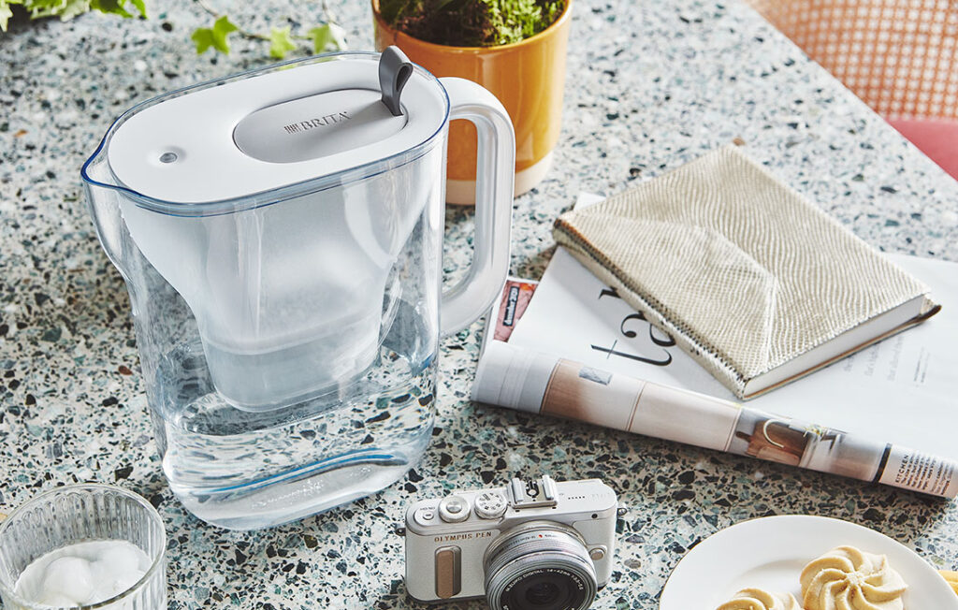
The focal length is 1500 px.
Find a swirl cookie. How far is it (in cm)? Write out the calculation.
Location: (850, 582)
Edge pixels: (801, 579), (907, 586)
Size in the image = √((907 − 801)² + (586 − 579)²) = 106 px
Real size ≈ 5.8 cm
Depth = focal length × real size / size in the image = 1500 × 5.8 / 106 = 82.1 cm
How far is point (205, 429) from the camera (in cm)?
81.9
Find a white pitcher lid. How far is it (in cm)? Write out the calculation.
Location: (278, 127)
Edge pixels: (108, 162), (444, 95)
Size in the image = √((444 − 108)² + (162 − 95)²) = 343 px
Real size ≈ 17.5 cm
Depth = focal length × real size / size in the image = 1500 × 17.5 / 343 = 76.5 cm
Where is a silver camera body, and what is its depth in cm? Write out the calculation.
Location: (515, 544)
Edge pixels: (407, 555), (614, 535)
Size in the image = √((614 − 407)² + (555 − 535)²) = 208 px
Real size ≈ 11.2 cm
Depth = focal length × real size / size in the image = 1500 × 11.2 / 208 = 80.8 cm
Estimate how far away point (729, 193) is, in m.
1.071
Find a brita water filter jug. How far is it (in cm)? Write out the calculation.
Location: (297, 271)
Edge pixels: (243, 528), (343, 52)
Size in the image = √((343 − 243)² + (528 − 52)²) = 486 px
Real size ≈ 25.6 cm
Depth = focal length × real size / size in the image = 1500 × 25.6 / 486 = 79.0 cm
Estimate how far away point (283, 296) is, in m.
0.776
